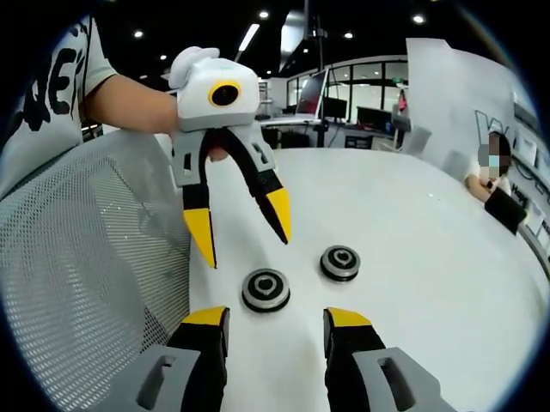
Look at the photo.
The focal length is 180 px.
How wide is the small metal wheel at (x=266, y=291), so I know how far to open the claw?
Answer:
4 centimeters
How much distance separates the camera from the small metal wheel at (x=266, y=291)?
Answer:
15 centimeters
